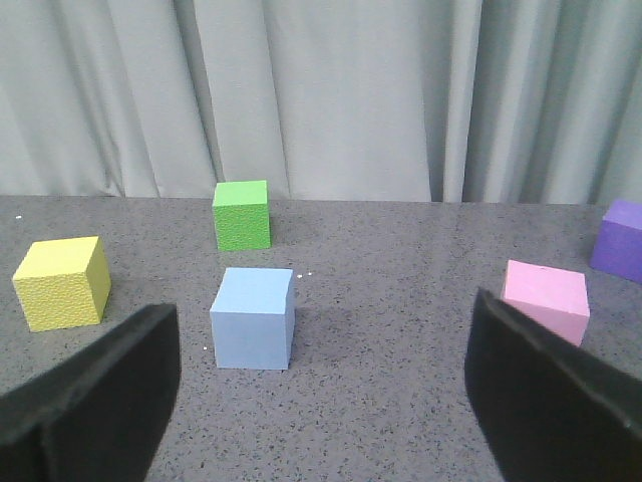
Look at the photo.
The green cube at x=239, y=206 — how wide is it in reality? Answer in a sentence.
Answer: For the green cube at x=239, y=206, the width is 0.060 m.
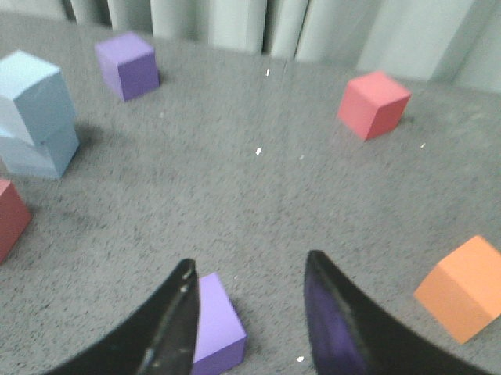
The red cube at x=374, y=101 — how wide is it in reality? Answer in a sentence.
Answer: For the red cube at x=374, y=101, the width is 0.091 m.
